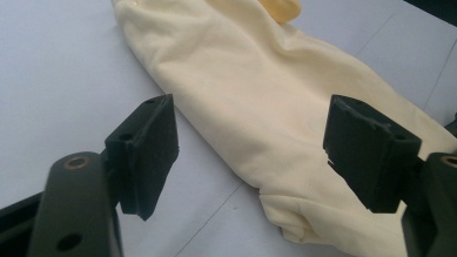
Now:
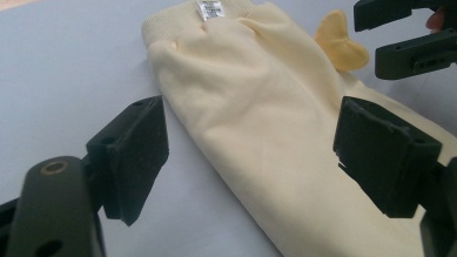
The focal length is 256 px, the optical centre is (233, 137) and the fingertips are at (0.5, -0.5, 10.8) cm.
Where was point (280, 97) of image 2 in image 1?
[223, 41]
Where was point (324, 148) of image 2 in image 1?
[262, 82]
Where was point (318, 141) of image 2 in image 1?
[257, 77]
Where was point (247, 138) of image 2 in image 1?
[192, 70]
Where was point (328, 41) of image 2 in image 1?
out of view
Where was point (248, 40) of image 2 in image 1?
out of view
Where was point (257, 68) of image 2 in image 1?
[201, 17]
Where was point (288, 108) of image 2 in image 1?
[230, 51]
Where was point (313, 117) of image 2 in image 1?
[254, 60]
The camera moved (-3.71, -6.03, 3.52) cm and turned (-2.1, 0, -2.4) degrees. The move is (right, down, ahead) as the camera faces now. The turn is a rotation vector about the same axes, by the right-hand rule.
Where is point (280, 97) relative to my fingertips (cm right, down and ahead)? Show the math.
Same point in image 1: (223, 41)
Lens distortion: small
Corrected for the turn = (223, 41) rotated by (2.1, 0, 2.4) degrees = (227, 30)
Shift in y = 30 - 97 = -67 px
Pixels from centre = 30 - 137 = -107 px
Depth = (focal length * move down - pixels from centre * move ahead) / shift = (256 * (-6.03) - (-107) * 3.52) / (-67) = (-1543.68 - (-376.64)) / (-67) = -1167.04 / (-67) = 17.4 cm
Right of the camera = (x - centre x) * depth / focal length = (280 - 233) * 17.4 / 256 = 3.2 cm
Down from the camera = (y - centre y) * depth / focal length = (97 - 137) * 17.4 / 256 = -2.7 cm
Offset = (right, down, depth) - fingertips = (3.2, -2.7, 17.4) - (0.5, -0.5, 10.8) = (2.7, -2.2, 6.6) cm
Would the fingertips close on that exact spot? no
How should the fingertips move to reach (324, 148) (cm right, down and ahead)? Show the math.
Same point in image 1: (262, 82)
Lens distortion: small
Corrected for the turn = (262, 82) rotated by (2.1, 0, 2.4) degrees = (265, 73)
Shift in y = 73 - 148 = -75 px
Pixels from centre = 73 - 137 = -64 px
Depth = (focal length * move down - pixels from centre * move ahead) / shift = (256 * (-6.03) - (-64) * 3.52) / (-75) = (-1543.68 - (-225.28)) / (-75) = -1318.4 / (-75) = 17.6 cm
Right of the camera = (x - centre x) * depth / focal length = (324 - 233) * 17.6 / 256 = 6.3 cm
Down from the camera = (y - centre y) * depth / focal length = (148 - 137) * 17.6 / 256 = 0.8 cm
Offset = (right, down, depth) - fingertips = (6.3, 0.8, 17.6) - (0.5, -0.5, 10.8) = (5.8, 1.3, 6.8) cm
Would the fingertips close on that exact spot? no
